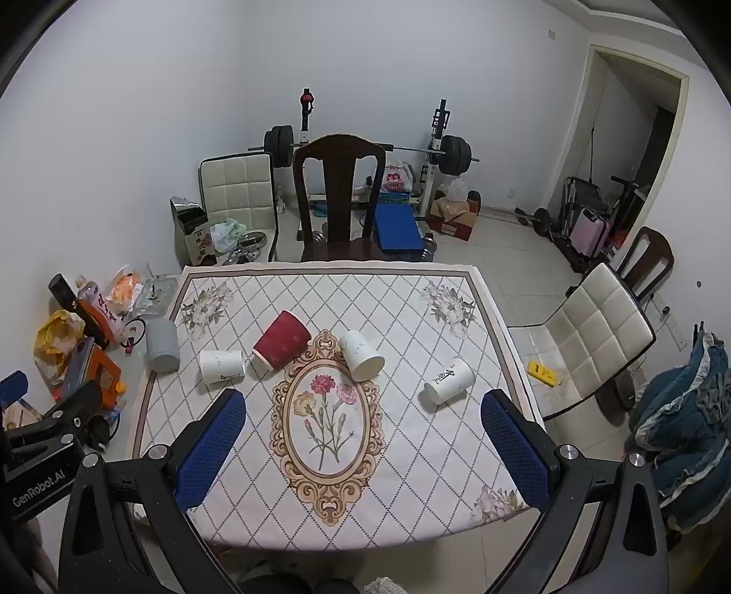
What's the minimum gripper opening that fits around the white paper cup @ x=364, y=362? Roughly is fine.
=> About 0.06 m, judging by the image.
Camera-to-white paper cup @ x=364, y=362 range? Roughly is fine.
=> Approximately 0.53 m.
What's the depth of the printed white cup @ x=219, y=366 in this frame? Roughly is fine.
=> Its depth is about 0.50 m.
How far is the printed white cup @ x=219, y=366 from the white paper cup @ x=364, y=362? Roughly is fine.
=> Around 0.29 m, point to point.
